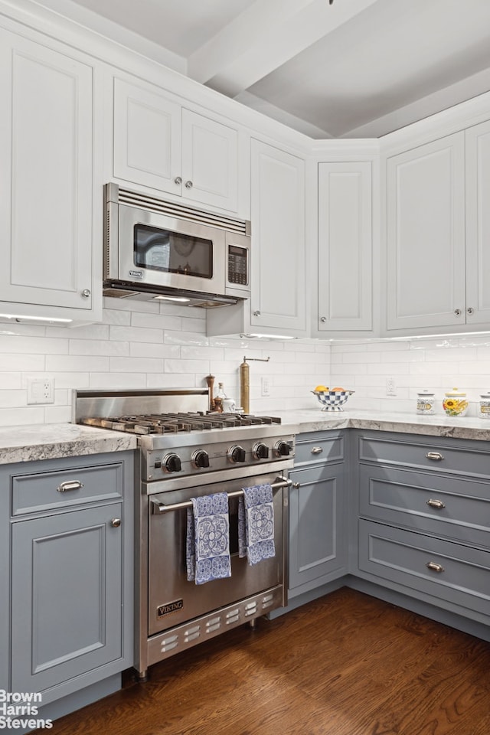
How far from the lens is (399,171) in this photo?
2975 millimetres

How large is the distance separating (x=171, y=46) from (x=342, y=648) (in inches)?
121

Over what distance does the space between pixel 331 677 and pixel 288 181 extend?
8.16 feet

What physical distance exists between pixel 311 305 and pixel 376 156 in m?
0.99

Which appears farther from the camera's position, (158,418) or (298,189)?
(298,189)

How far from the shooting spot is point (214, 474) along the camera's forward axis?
2.11 metres

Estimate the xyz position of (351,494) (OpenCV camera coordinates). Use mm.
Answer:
(585, 703, 2781)

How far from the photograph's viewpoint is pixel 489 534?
7.29 feet

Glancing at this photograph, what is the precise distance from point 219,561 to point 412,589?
1.09m

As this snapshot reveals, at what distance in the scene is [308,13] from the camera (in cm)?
215

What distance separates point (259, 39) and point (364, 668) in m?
2.79

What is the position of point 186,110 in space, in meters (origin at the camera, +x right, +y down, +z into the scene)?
(-0.28, -1.23, 2.42)

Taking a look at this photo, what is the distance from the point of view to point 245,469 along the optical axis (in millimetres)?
2225

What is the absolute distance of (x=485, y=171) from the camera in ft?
8.53

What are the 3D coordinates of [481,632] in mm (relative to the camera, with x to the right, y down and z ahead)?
(1078, 1203, 2293)

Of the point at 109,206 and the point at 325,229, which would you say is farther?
the point at 325,229

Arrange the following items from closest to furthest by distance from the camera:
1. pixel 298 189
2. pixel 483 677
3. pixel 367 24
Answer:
pixel 483 677 → pixel 367 24 → pixel 298 189

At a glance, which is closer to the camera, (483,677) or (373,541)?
(483,677)

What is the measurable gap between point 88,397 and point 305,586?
4.73 ft

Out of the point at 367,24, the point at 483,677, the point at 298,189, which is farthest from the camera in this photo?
the point at 298,189

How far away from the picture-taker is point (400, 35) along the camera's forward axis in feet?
8.43

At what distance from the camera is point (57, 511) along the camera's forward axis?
171 centimetres

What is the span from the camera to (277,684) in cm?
195
